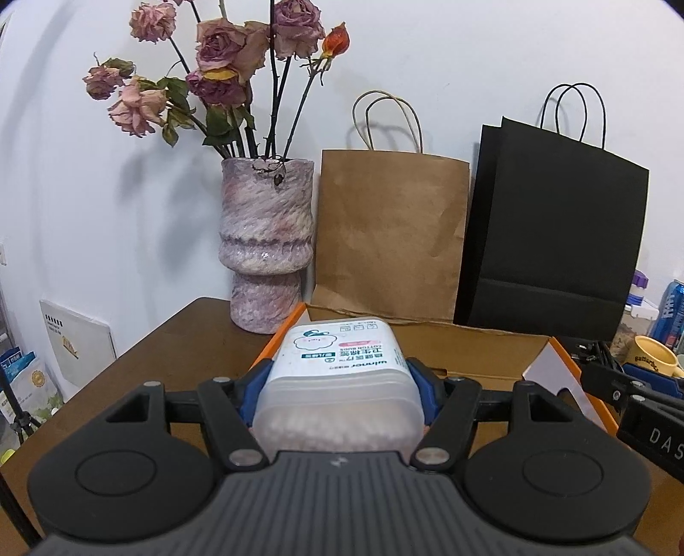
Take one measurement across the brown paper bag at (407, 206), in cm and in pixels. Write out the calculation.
True span ≈ 20.2 cm
Endpoints: (319, 197), (466, 212)
Span in pixels = √((466 - 319)² + (212 - 197)²) = 148 px
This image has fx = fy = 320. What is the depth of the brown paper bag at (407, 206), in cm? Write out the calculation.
Depth = focal length × true span / span in pixels = 320 × 20.2 / 148 = 43.7 cm
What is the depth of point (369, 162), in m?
0.40
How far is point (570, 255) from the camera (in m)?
0.33
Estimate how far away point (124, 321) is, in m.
0.65
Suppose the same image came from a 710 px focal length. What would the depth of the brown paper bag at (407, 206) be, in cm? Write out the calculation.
Depth = focal length × true span / span in pixels = 710 × 20.2 / 148 = 96.9 cm
